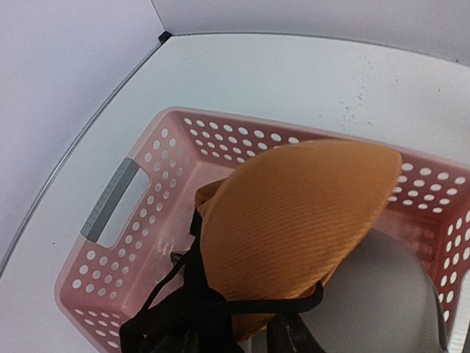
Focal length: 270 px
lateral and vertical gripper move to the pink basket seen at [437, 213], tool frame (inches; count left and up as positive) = [-6.8, -1.1]
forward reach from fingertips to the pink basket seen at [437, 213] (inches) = 3.4
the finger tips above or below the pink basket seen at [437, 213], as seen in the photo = below
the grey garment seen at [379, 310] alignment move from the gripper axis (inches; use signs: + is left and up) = [-3.2, -1.6]
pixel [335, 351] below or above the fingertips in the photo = below
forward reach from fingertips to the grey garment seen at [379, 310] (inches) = 0.6
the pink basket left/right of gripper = right
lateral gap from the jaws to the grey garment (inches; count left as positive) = -3.2
